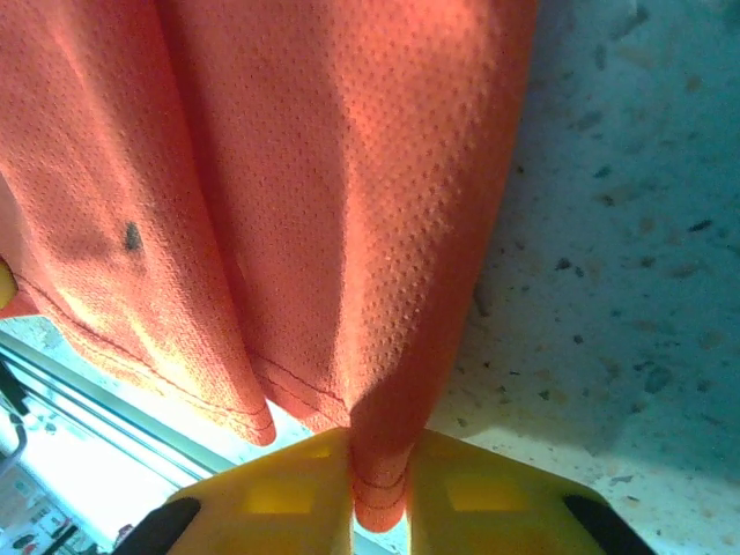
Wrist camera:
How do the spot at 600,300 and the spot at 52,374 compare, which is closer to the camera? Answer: The spot at 600,300
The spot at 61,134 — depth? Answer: 0.083 m
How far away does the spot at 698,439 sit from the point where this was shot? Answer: 0.064 m
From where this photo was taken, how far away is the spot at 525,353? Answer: 0.072 m
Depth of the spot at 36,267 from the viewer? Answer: 0.136 m
